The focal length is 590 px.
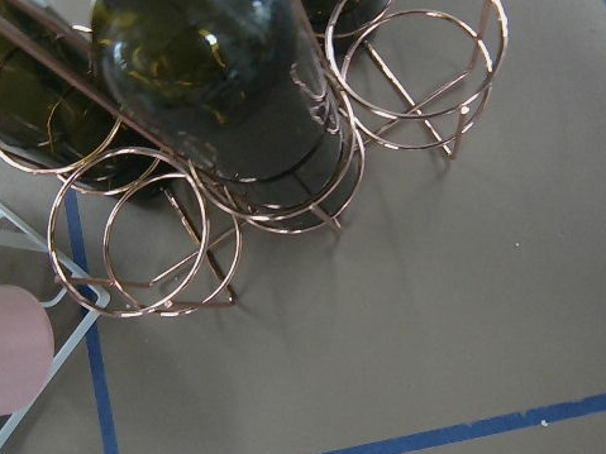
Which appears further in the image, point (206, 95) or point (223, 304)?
point (223, 304)

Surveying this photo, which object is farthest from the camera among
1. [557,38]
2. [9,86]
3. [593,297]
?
[557,38]

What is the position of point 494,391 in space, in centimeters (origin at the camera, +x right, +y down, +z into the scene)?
(11.7, 10.1, 36.6)

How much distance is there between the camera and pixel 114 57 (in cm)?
17.9

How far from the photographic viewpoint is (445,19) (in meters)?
0.40

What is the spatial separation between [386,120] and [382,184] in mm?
44

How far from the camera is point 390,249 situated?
38.8cm

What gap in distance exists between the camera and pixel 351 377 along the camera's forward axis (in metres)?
0.38

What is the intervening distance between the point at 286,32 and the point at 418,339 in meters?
0.24

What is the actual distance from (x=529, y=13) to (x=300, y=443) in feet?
1.06

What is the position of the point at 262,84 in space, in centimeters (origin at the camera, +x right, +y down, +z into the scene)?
(-1.3, -4.7, 19.3)

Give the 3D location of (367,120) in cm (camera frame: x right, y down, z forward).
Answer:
(4.4, -7.3, 40.4)

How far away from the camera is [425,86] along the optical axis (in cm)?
39.9

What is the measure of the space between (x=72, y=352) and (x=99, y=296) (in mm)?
46

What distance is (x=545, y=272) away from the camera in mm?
370

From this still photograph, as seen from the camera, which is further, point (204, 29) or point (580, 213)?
point (580, 213)

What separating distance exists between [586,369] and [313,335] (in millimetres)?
168

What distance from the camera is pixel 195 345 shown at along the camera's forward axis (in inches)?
15.82

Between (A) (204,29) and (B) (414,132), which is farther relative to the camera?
(B) (414,132)

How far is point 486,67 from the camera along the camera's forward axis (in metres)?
0.39

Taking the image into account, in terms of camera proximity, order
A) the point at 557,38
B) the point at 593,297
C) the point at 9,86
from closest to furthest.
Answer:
the point at 9,86 < the point at 593,297 < the point at 557,38

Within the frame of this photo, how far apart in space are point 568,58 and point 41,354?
377 mm

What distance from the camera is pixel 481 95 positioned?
0.39 m
